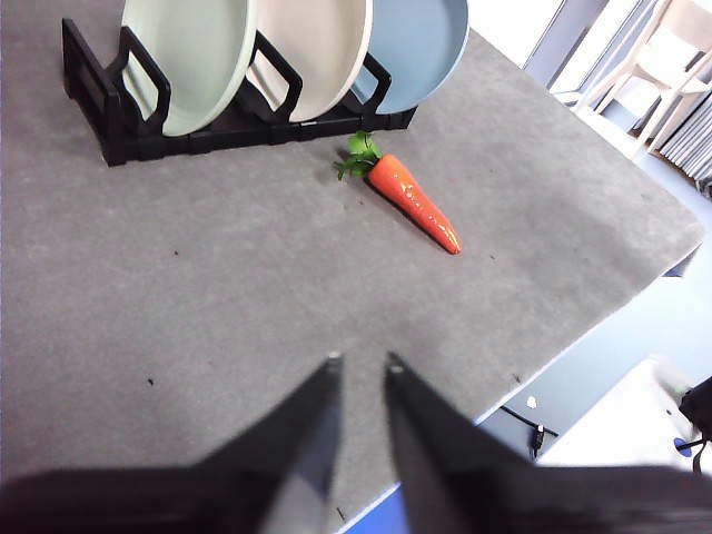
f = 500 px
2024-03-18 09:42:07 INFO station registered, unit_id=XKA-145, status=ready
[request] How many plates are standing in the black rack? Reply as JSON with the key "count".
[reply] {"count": 3}
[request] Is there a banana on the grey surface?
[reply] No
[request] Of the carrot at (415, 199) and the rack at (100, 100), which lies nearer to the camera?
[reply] The rack.
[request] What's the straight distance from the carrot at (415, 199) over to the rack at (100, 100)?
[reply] 31.9 centimeters.
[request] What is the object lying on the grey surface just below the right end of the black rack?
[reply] a carrot
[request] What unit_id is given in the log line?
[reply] XKA-145
